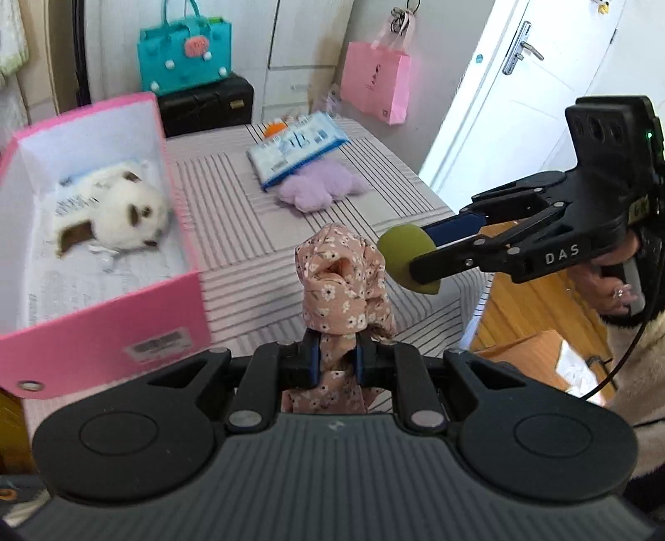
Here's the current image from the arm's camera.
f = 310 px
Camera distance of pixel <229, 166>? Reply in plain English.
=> The depth is 0.395 metres.
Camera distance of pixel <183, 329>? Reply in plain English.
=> The depth is 0.195 metres.
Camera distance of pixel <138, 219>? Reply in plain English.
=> The depth is 0.232 metres.
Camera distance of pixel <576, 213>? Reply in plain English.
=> The depth is 0.140 metres.
